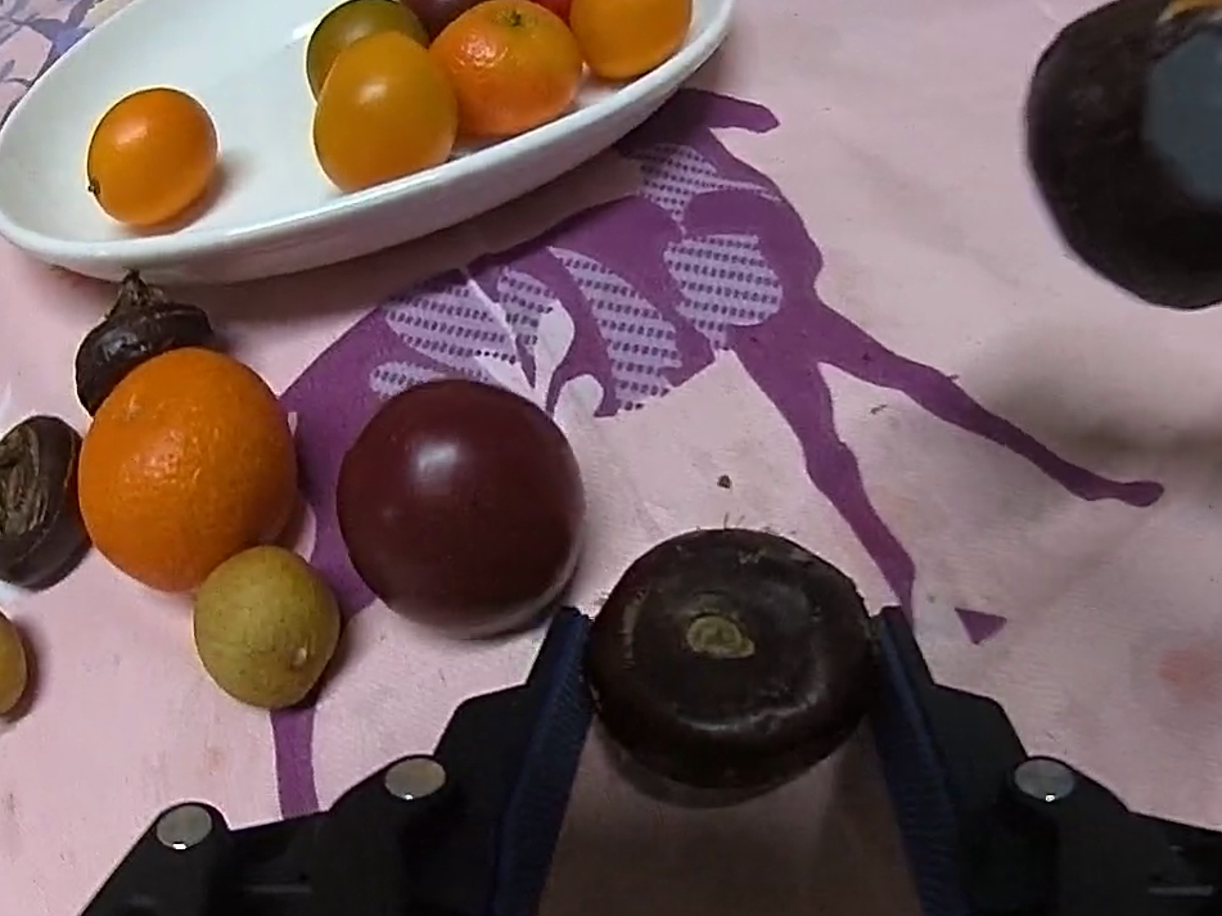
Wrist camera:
<question>If you rotated the image a half turn, which side of the dark round fruit at (733, 677) would the worktop at (1124, 645) be on, left or right?</question>
<answer>Left</answer>
<question>Which way should the wrist camera pan, left or right, to bring the worktop at (1124, 645) to the middle of the image?</question>
<answer>Right</answer>
